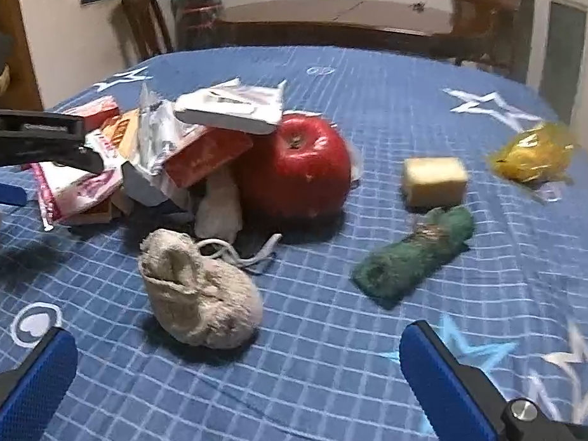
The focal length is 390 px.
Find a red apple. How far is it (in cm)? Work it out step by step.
Pixel: (298, 171)
Opposite edges: (233, 166), (350, 166)
Size in pixels = 350 - 233 = 117 px
True size ≈ 7.6 cm
Depth = focal length × true size / size in pixels = 390 × 7.6 / 117 = 25.3 cm
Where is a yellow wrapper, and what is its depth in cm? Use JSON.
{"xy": [538, 157], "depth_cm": 26.9}
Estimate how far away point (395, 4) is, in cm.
162.9
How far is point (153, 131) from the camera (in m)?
0.280
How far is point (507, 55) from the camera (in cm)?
158.1
